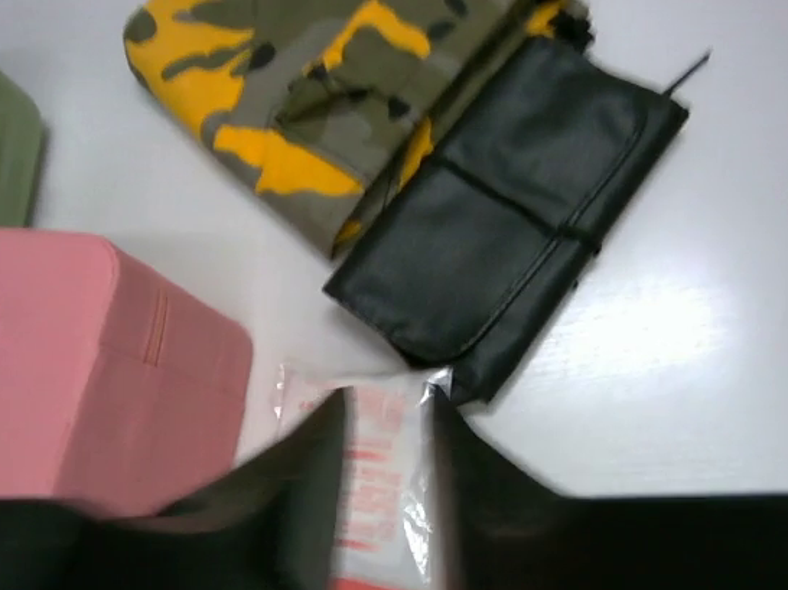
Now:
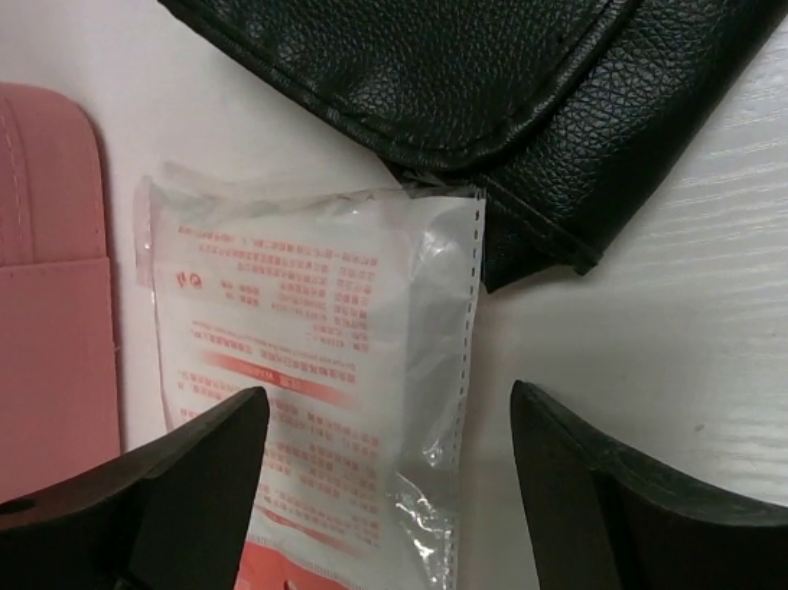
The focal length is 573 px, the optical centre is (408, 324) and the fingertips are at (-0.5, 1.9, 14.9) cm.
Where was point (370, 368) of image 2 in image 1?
[399, 440]
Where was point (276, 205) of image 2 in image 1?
[355, 374]
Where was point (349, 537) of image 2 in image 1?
[374, 541]
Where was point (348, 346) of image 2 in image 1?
[389, 431]
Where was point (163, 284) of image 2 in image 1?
[289, 407]
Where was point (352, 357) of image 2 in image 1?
[390, 436]
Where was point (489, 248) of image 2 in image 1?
[453, 390]
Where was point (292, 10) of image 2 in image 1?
[382, 301]
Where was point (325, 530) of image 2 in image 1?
[360, 539]
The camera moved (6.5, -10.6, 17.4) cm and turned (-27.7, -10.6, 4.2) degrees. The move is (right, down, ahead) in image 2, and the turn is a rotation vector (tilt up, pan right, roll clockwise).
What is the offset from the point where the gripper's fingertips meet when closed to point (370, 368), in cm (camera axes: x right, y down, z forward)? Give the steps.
Same point in image 1: (399, 440)
Lens distortion: small
Without the rotation = (399, 440) rotated by (27.7, 10.6, -4.2) degrees = (507, 152)
Parallax in y = 152 - 368 = -216 px
Pixels from centre = 152 - 324 = -172 px
Depth = (focal length * move down - pixels from centre * move ahead) / parallax = (573 * (-10.6) - (-172) * 17.4) / (-216) = (-6073.8 - (-2992.8)) / (-216) = -3081 / (-216) = 14.3 cm
Right of the camera = (x - centre x) * depth / focal length = (370 - 408) * 14.3 / 573 = -0.9 cm
Down from the camera = (y - centre y) * depth / focal length = (368 - 324) * 14.3 / 573 = 1.1 cm
Offset = (right, down, depth) - fingertips = (-0.9, 1.1, 14.3) - (-0.5, 1.9, 14.9) = (-0.4, -0.8, -0.6) cm
Between the fingers? maybe
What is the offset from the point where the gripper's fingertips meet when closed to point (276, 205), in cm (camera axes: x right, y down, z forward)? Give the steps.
Same point in image 1: (355, 374)
Lens distortion: small
Without the rotation = (355, 374) rotated by (27.7, 10.6, -4.2) degrees = (457, 84)
Parallax in x = 457 - 276 = 181 px
Pixels from centre = 457 - 408 = 49 px
Depth = (focal length * move right - pixels from centre * move ahead) / parallax = (573 * 6.5 - 49 * 17.4) / 181 = (3724.5 - 852.6) / 181 = 2871.9 / 181 = 15.9 cm
Right of the camera = (x - centre x) * depth / focal length = (276 - 408) * 15.9 / 573 = -3.7 cm
Down from the camera = (y - centre y) * depth / focal length = (205 - 324) * 15.9 / 573 = -3.3 cm
Offset = (right, down, depth) - fingertips = (-3.7, -3.3, 15.9) - (-0.5, 1.9, 14.9) = (-3.2, -5.2, 1.0) cm
Between the fingers? no
